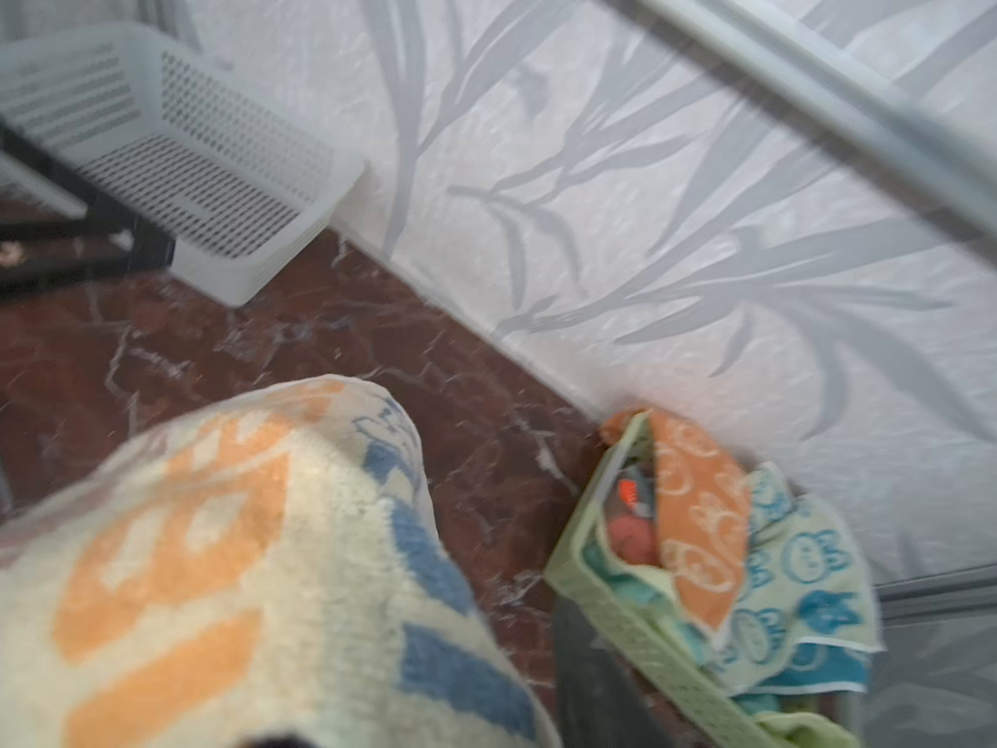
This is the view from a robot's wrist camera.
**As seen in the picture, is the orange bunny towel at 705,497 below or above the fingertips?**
In the picture, the orange bunny towel at 705,497 is above the fingertips.

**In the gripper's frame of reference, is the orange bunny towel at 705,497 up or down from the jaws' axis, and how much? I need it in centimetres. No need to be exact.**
The up/down move of the end effector in its own frame that lines it up with the orange bunny towel at 705,497 is 21 centimetres down.

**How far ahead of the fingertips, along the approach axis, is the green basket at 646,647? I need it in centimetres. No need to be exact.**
The gripper's remaining advance to be level with the green basket at 646,647 is 18 centimetres.

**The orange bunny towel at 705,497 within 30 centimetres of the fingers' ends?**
no

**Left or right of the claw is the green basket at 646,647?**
From the hand's current position, the green basket at 646,647 is to the right.

